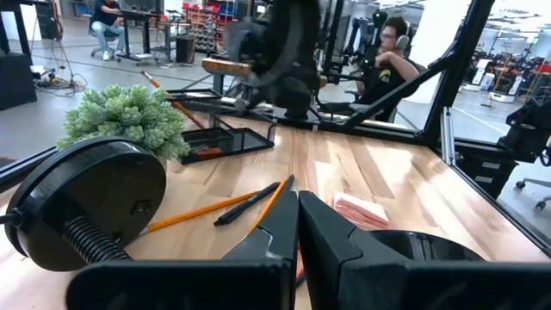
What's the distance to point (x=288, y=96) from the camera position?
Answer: ~44 cm
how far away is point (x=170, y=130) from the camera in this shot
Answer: ~33 cm
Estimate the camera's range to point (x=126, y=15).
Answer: ~441 cm
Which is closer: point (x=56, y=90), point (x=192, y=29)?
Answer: Point (x=56, y=90)
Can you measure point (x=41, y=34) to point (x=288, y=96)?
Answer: ~471 cm
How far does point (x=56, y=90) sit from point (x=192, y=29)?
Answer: ~225 cm
